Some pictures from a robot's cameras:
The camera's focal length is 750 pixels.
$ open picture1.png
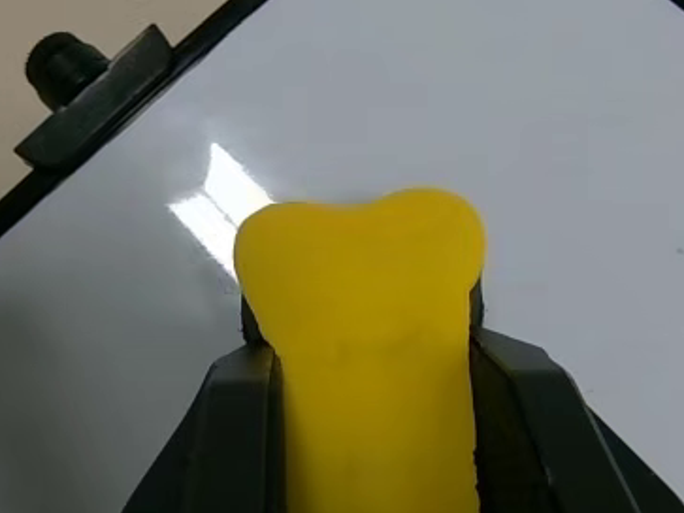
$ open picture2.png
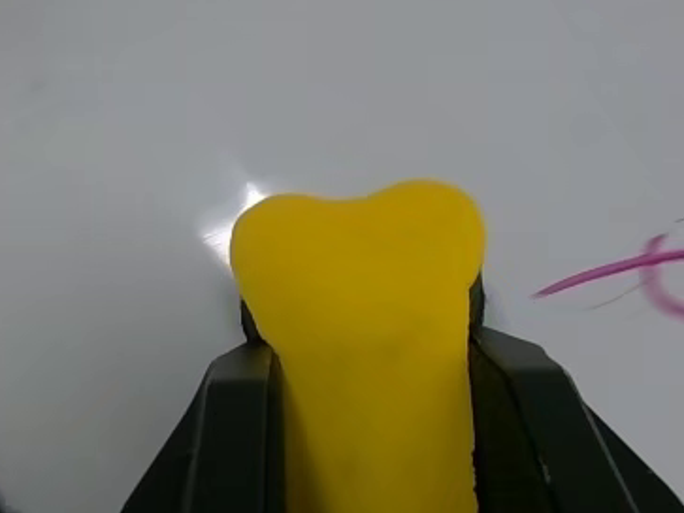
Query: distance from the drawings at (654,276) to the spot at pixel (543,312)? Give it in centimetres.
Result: ~1.9 cm
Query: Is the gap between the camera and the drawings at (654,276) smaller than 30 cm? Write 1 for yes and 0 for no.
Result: 1
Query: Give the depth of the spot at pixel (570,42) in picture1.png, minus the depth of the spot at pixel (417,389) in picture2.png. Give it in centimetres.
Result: 3.4 cm
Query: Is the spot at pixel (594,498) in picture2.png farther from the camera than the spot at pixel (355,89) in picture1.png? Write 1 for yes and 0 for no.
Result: 0
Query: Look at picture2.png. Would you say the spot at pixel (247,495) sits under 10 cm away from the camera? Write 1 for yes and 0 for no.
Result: 1
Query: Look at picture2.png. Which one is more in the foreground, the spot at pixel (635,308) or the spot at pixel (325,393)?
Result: the spot at pixel (325,393)
